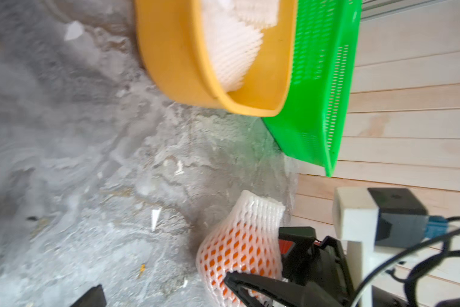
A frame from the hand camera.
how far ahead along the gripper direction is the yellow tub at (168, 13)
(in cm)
roughly 7.0 centimeters
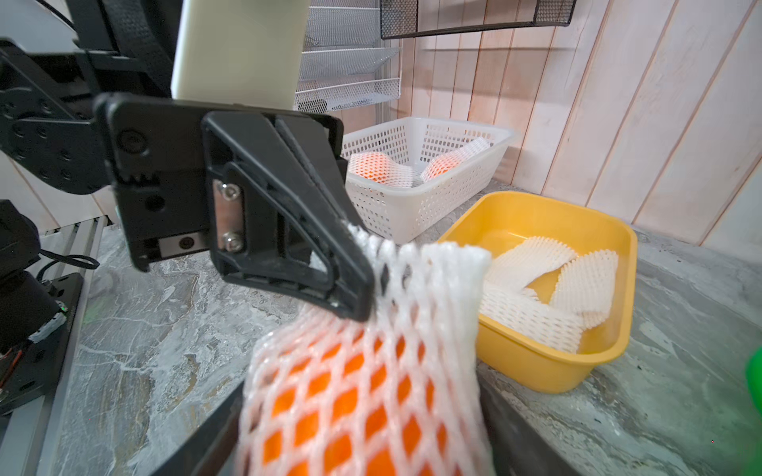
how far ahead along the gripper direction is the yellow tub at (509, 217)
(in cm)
roughly 30.2 centimeters
